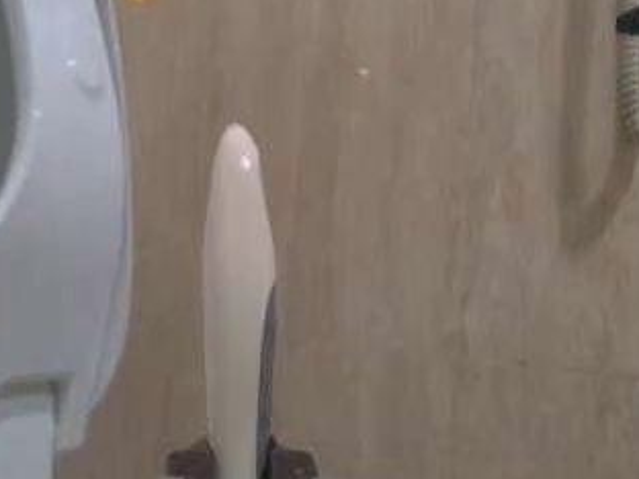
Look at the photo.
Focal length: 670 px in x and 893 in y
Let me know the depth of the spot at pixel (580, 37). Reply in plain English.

The distance from the camera to the spot at pixel (580, 37) is 65.1 cm.

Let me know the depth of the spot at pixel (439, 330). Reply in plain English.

The distance from the camera to the spot at pixel (439, 330) is 67.8 cm.

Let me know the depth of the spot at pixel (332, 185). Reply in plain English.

The distance from the camera to the spot at pixel (332, 185) is 72.6 cm.

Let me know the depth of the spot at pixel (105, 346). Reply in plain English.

The distance from the camera to the spot at pixel (105, 346) is 44.1 cm.

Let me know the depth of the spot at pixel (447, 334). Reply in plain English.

The distance from the camera to the spot at pixel (447, 334) is 67.4 cm.

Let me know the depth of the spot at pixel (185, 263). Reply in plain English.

The distance from the camera to the spot at pixel (185, 263) is 78.8 cm.

